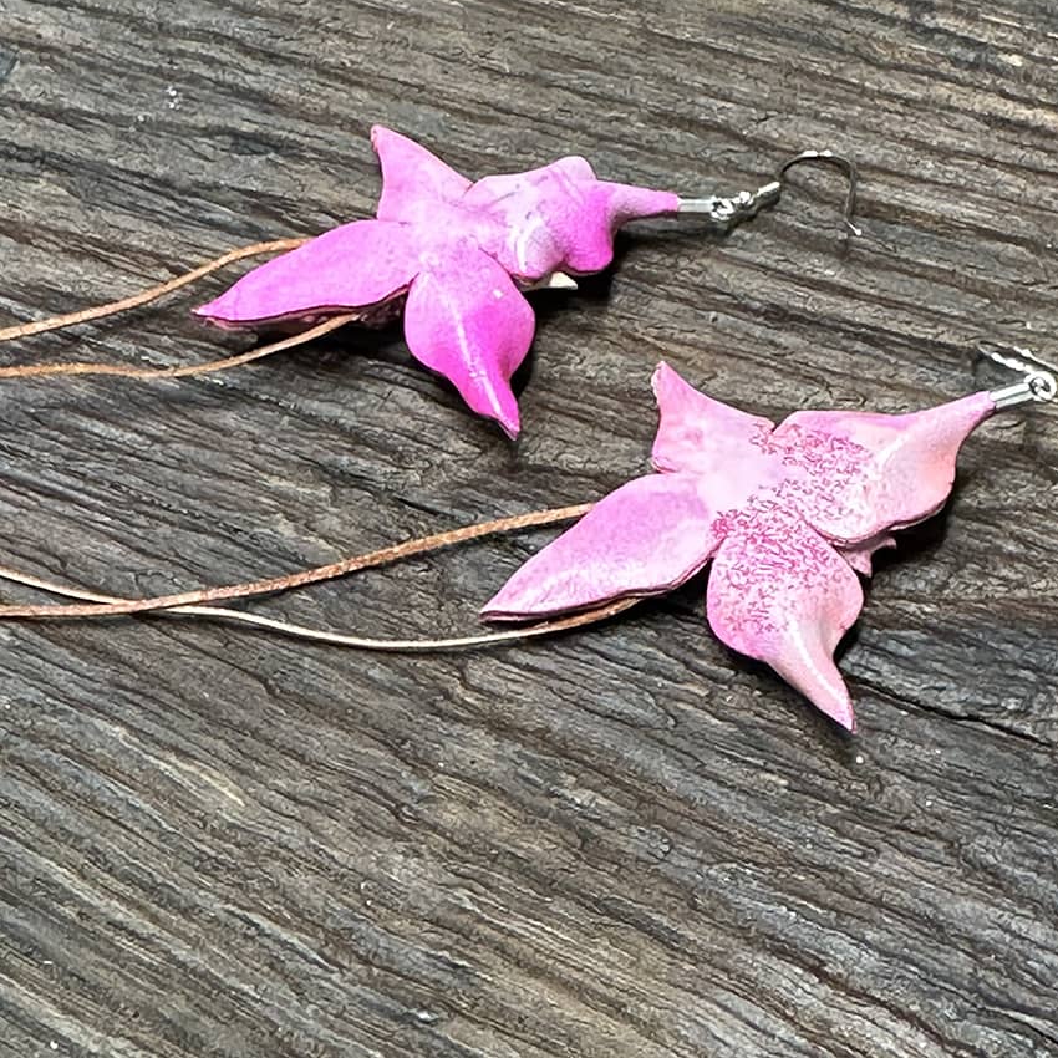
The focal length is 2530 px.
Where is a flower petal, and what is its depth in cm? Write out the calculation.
Pixel: (615, 552)
Edge pixels: (486, 614), (707, 507)
Apparent size = sqrt((707 - 486)^2 + (614 - 507)^2) = 246 px
Actual size ≈ 2.2 cm
Depth = focal length * actual size / apparent size = 2530 * 2.2 / 246 = 22.6 cm
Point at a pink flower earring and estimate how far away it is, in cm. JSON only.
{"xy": [772, 515], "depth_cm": 23.0}
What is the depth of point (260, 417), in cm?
24.6
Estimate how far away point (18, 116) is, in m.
0.269
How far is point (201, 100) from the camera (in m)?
0.269
